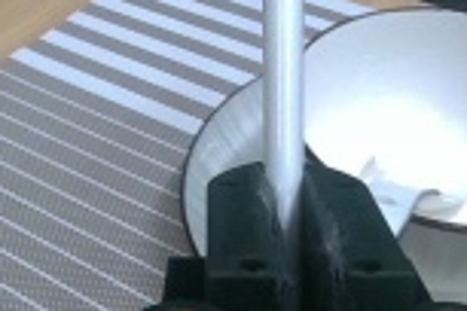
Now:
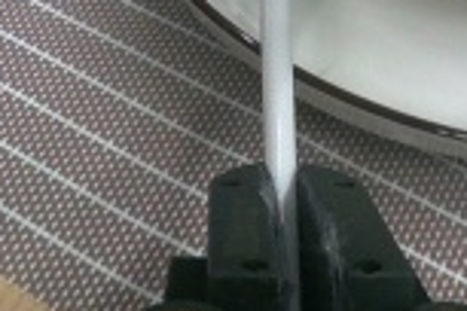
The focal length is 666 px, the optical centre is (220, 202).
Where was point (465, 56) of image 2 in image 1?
out of view
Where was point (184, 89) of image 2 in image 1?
out of view
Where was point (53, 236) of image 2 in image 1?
out of view
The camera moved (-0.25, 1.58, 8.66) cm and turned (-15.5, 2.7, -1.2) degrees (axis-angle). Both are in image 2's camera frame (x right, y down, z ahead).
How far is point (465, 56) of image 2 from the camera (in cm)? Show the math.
In image 1: out of view, so can't triangulate
Depth by eye ~ 15.6 cm
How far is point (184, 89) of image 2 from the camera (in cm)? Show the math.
In image 1: out of view, so can't triangulate
Depth by eye ~ 16.0 cm
